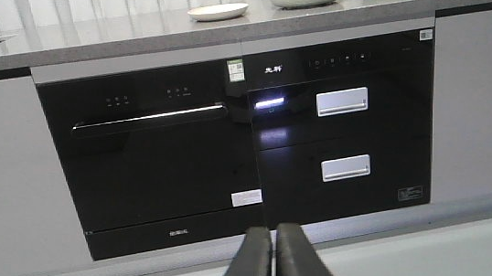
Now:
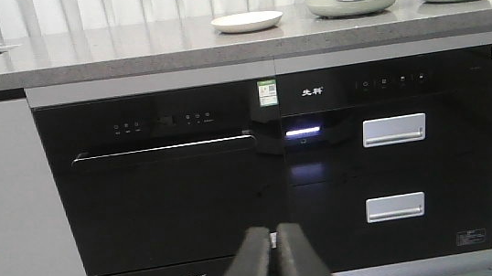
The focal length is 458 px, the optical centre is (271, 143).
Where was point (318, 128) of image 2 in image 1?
[283, 99]
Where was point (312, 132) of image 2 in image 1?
[278, 103]
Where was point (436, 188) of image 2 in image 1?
[380, 151]
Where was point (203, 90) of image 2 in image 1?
[182, 68]
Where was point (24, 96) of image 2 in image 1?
[29, 74]
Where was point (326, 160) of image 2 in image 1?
[289, 127]
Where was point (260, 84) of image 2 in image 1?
[229, 63]
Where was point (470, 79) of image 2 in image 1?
[403, 58]
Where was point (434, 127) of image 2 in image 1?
[376, 99]
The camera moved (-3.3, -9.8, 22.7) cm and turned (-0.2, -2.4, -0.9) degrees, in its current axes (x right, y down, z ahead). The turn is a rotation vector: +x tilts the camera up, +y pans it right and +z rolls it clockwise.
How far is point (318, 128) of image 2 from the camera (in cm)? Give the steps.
Match in image 1: (283, 99)
Lens distortion: small
With the camera's turn undone = (283, 99) rotated by (0.2, 2.4, 0.9) degrees = (303, 98)
Disparity in y = 98 - 128 = -30 px
Pixels from centre = 98 - 143 = -45 px
Depth = (focal length * move down - pixels from centre * move ahead) / disparity = (458 * (-9.8) - (-45) * 22.7) / (-30) = (-4488.4 - (-1021.5)) / (-30) = -3466.9 / (-30) = 115.6 cm
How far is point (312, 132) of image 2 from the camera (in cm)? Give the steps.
Match in image 1: (278, 103)
Lens distortion: small
With the camera's turn undone = (278, 103) rotated by (0.2, 2.4, 0.9) degrees = (298, 102)
Disparity in y = 102 - 132 = -30 px
Pixels from centre = 102 - 143 = -41 px
Depth = (focal length * move down - pixels from centre * move ahead) / disparity = (458 * (-9.8) - (-41) * 22.7) / (-30) = (-4488.4 - (-930.7)) / (-30) = -3557.7 / (-30) = 118.6 cm
